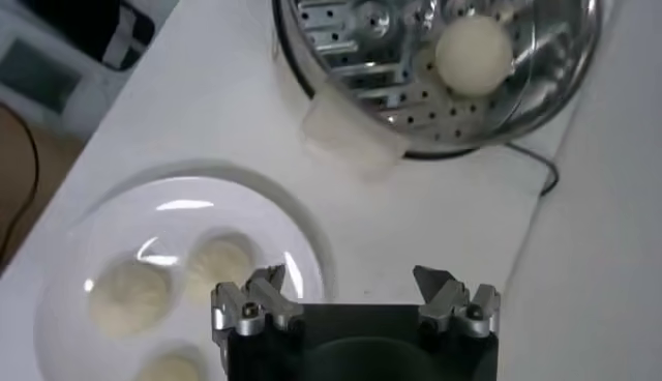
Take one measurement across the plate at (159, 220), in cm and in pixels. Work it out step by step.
Actual span: about 20.9 cm
Edge pixels: (179, 178), (179, 352)
Apparent span = 352 - 178 = 174 px
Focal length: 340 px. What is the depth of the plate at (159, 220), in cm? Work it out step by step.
Distance from the camera = focal length * actual span / apparent span = 340 * 20.9 / 174 = 40.8 cm
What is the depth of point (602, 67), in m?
0.580
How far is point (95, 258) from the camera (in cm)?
39.0
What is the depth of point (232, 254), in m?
0.428
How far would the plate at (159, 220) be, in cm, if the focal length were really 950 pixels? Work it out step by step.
Distance from the camera = focal length * actual span / apparent span = 950 * 20.9 / 174 = 114.1 cm
